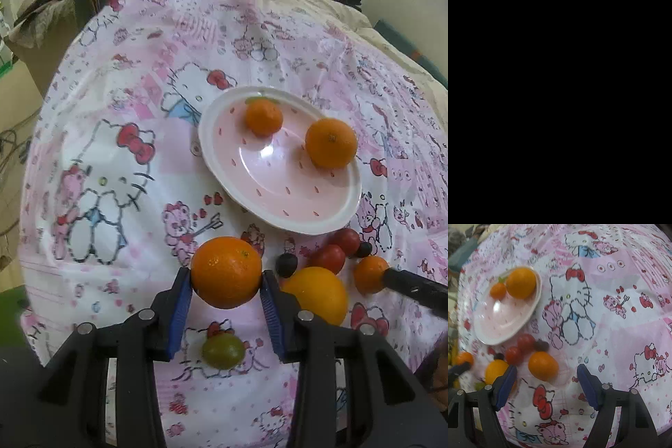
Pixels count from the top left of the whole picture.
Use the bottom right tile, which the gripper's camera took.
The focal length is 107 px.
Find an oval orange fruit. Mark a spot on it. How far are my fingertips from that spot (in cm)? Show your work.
Where the fingertips would meet: at (547, 368), depth: about 12.9 cm
Oval orange fruit: at (542, 366), depth: about 13.1 cm
Ahead = object depth - fingertip depth = 13.1 - 12.9 = 0.2 cm
Right of the fingertips: about -0.6 cm
Down from the fingertips: about -0.2 cm
Distance = sqrt(ahead^2 + right^2 + down^2) = sqrt(0.2^2 + (-0.6)^2 + (-0.2)^2) = 0.7 cm
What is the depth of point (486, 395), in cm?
6.3
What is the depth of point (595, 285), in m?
0.149
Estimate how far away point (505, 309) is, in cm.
22.7
